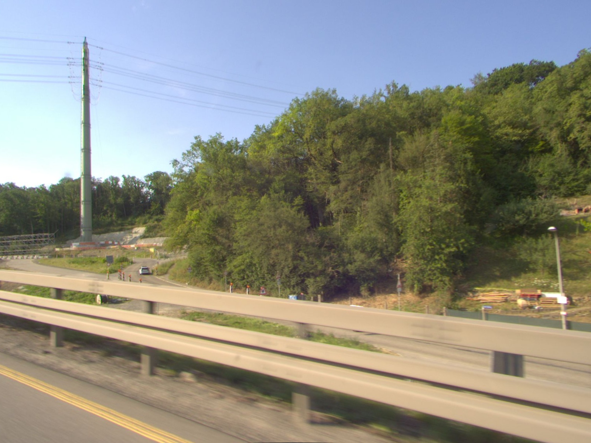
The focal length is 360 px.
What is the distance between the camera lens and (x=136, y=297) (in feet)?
142

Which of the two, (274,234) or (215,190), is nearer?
(274,234)

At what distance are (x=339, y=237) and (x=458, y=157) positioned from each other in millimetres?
16685

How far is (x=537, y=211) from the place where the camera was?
1511 inches

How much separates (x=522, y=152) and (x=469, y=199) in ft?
66.1

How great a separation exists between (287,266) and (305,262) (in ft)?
6.90

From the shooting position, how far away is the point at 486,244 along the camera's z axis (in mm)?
41388

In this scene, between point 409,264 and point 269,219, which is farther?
point 269,219

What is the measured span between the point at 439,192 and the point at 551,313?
44.0 feet

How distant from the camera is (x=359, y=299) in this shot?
122ft

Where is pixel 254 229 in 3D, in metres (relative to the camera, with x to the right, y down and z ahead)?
(-4.98, 0.93, 43.13)

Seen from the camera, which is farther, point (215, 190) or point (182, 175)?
point (182, 175)

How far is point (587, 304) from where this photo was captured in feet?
96.6

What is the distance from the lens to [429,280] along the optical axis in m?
37.5

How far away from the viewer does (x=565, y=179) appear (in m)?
48.1

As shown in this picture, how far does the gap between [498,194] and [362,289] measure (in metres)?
27.6

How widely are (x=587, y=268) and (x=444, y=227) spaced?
13037mm

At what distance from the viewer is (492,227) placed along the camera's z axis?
148ft

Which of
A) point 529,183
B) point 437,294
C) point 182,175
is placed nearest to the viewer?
point 437,294

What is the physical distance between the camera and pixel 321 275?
125 ft

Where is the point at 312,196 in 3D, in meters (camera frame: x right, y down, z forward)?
(2.82, -4.11, 62.59)

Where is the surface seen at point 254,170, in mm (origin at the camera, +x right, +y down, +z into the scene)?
(-7490, -8923, 65409)

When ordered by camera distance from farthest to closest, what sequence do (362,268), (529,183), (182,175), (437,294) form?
(182,175) → (529,183) → (362,268) → (437,294)
